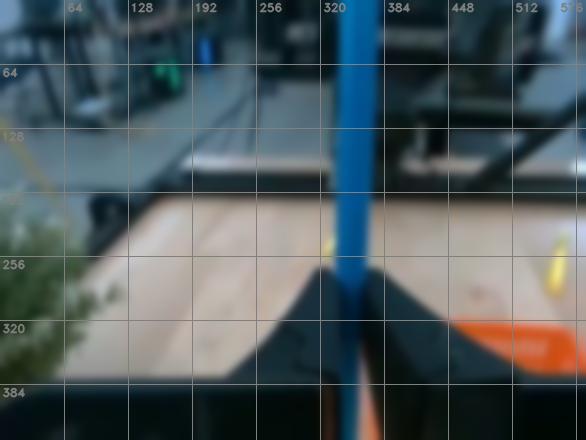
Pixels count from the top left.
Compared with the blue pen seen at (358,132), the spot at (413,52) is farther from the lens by 22.5 cm.
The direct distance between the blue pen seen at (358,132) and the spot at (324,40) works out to 25.2 cm.
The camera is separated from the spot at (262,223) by 62.5 cm.
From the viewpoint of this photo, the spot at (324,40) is 30.9 cm away.
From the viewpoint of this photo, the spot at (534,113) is 81.3 cm away.
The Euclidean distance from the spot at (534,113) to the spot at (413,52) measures 63.9 cm.
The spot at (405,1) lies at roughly 30.2 cm from the camera.
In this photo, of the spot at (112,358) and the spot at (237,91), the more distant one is the spot at (237,91).
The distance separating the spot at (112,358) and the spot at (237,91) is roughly 481.7 cm.
